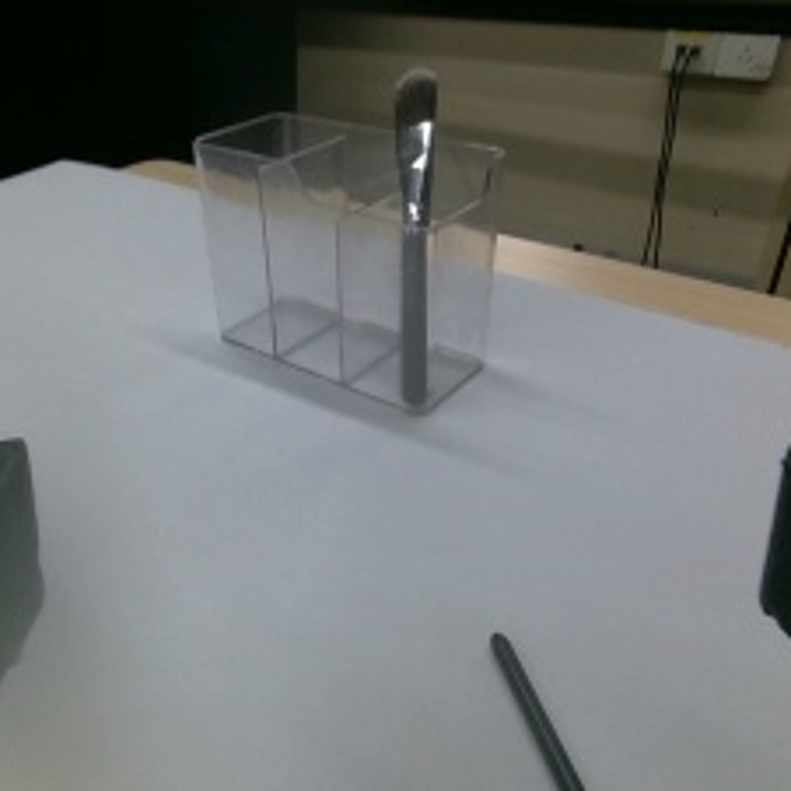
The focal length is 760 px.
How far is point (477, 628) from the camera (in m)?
0.232
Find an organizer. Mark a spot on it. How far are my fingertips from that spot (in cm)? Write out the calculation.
Where the fingertips would meet: at (390, 458), depth ~ 11.2 cm
Organizer: at (299, 173), depth ~ 33.6 cm
Ahead = object depth - fingertip depth = 33.6 - 11.2 = 22.4 cm
Right of the fingertips ~ -2.3 cm
Down from the fingertips ~ -11.3 cm
Straight-line distance = sqrt(ahead**2 + right**2 + down**2) = sqrt(22.4**2 + (-2.3)**2 + (-11.3)**2) = 25.2 cm
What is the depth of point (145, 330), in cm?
40.3
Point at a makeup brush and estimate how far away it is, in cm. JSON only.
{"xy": [418, 82], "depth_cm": 31.9}
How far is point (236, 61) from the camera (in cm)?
125.8
